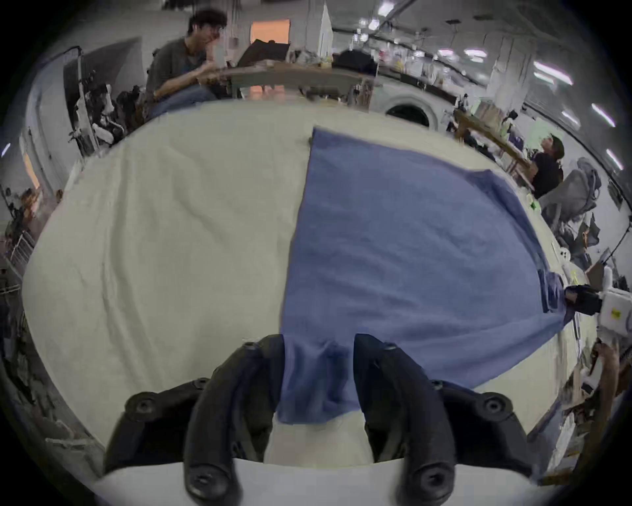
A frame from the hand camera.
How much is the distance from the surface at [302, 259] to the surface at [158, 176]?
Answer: Approximately 30.1cm.
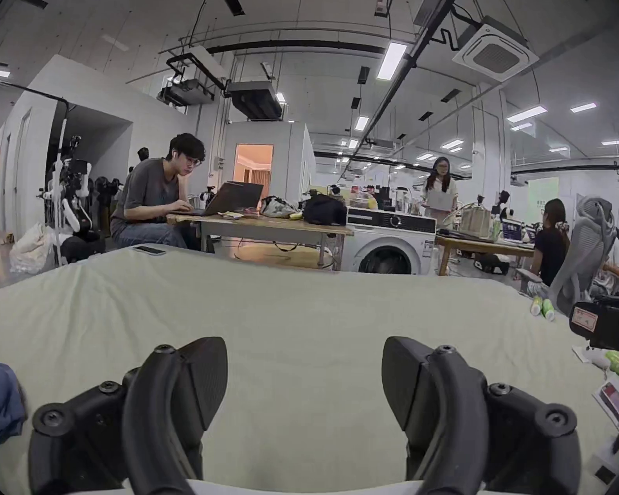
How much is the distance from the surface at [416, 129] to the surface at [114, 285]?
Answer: Approximately 948.2cm.
